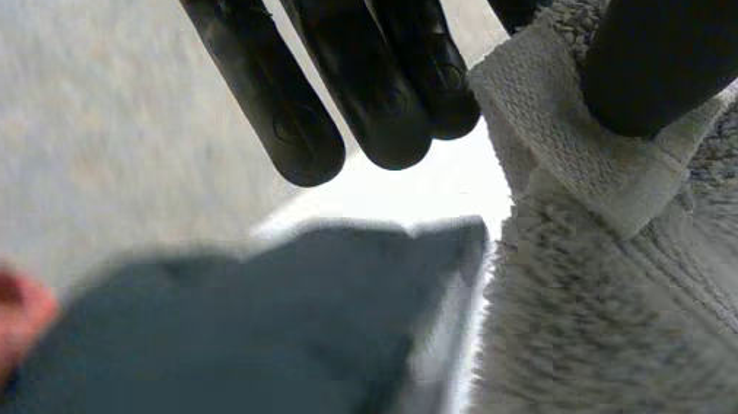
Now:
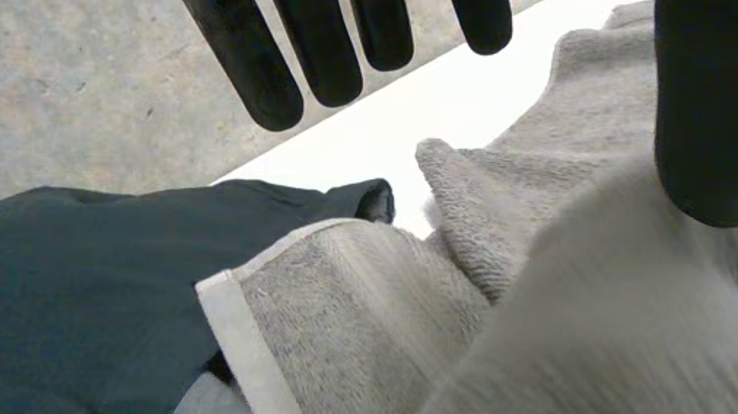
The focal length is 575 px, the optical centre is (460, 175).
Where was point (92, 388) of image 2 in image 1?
out of view
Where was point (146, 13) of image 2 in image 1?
[196, 54]
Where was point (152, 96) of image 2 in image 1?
[211, 136]
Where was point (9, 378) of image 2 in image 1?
out of view
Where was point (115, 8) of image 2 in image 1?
[166, 52]
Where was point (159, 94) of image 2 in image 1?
[217, 132]
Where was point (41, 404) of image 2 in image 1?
out of view
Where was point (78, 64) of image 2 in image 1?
[136, 114]
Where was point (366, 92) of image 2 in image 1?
hidden
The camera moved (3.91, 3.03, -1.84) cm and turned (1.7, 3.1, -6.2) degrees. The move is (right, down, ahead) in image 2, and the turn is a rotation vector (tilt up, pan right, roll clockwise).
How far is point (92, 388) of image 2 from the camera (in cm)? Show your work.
Same point in image 1: out of view, so can't triangulate
Depth by eye ≈ 25.1 cm
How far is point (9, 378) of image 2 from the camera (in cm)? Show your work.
Same point in image 1: out of view, so can't triangulate
Depth by eye ≈ 25.0 cm
